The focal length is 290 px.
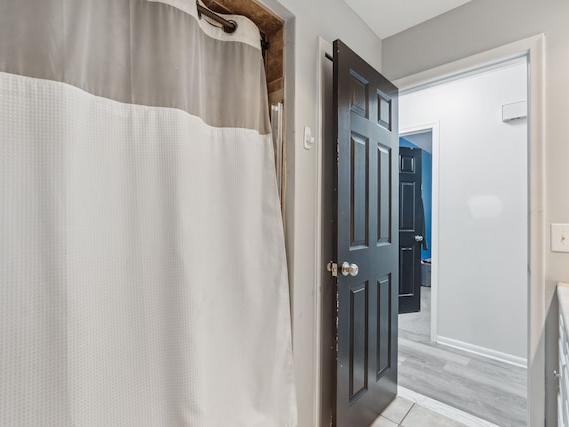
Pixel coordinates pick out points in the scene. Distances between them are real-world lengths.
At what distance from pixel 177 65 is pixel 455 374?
2.71m

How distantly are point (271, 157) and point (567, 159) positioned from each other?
139 centimetres

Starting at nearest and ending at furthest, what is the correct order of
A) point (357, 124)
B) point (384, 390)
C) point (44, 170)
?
1. point (44, 170)
2. point (357, 124)
3. point (384, 390)

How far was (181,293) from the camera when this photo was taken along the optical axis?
1.00 m

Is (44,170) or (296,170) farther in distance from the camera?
(296,170)

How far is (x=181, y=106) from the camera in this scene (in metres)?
1.04

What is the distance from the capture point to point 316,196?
1459mm

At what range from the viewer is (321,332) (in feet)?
4.83

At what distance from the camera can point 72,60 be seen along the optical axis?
2.73ft

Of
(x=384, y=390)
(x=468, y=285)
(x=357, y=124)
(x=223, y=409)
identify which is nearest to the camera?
(x=223, y=409)

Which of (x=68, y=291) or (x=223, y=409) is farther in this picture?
(x=223, y=409)

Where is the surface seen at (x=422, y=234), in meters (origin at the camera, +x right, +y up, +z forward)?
(1.97, -0.30, 4.03)

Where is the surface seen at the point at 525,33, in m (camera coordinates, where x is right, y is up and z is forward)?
(1.24, 0.92, 1.43)

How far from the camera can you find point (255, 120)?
1290 mm

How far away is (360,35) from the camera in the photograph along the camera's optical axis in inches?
69.6

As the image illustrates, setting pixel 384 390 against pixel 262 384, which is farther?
pixel 384 390

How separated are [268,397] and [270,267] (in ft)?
1.81

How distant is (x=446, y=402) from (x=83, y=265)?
2191 millimetres

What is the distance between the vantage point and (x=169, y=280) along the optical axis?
0.99 m

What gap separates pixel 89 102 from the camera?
2.83ft

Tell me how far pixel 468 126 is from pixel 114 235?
9.57 feet

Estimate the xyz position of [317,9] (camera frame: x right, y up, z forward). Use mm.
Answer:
(169, 1036, 1455)

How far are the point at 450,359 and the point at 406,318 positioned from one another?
1.00m
